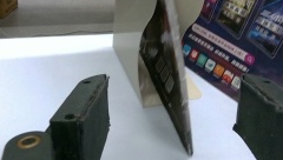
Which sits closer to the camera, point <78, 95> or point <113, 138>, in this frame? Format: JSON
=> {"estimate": "point <78, 95>"}
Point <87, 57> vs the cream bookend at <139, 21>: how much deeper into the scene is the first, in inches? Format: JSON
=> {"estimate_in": 3.9}
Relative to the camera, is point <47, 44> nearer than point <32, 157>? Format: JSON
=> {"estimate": false}
